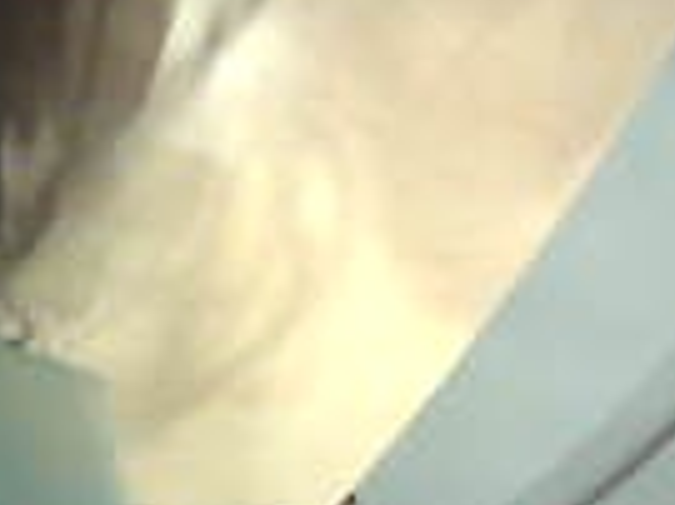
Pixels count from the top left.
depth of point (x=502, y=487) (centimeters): 73
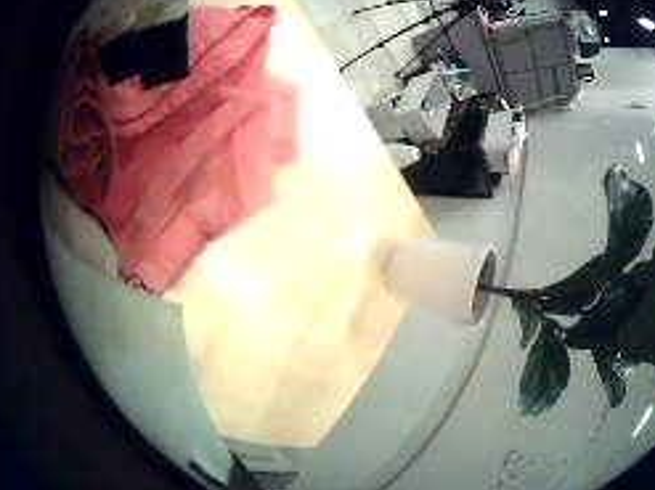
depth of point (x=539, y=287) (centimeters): 56
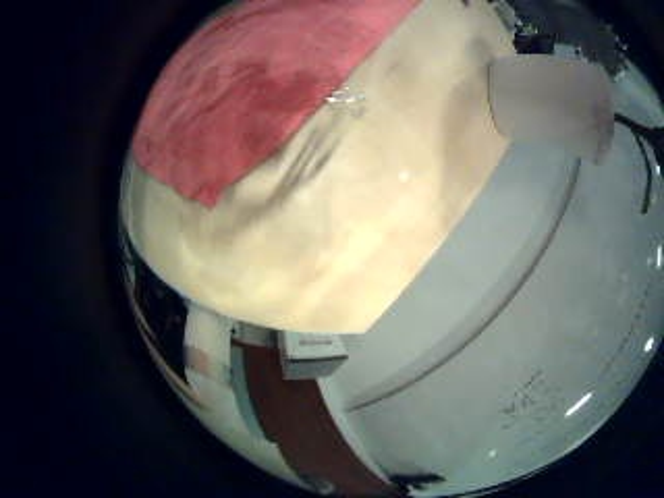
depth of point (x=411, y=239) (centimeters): 26
